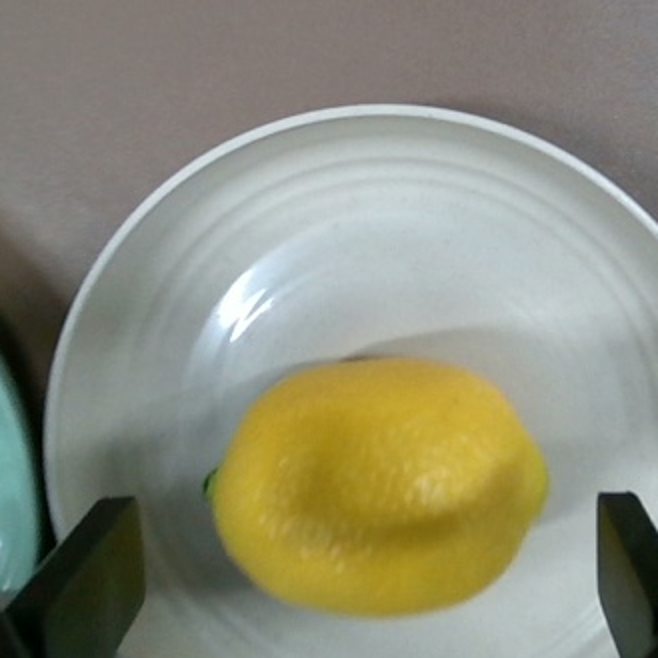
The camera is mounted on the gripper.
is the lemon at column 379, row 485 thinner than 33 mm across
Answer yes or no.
no

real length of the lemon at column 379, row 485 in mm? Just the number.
86

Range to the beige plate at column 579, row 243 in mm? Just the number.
211

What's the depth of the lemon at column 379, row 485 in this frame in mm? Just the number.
172

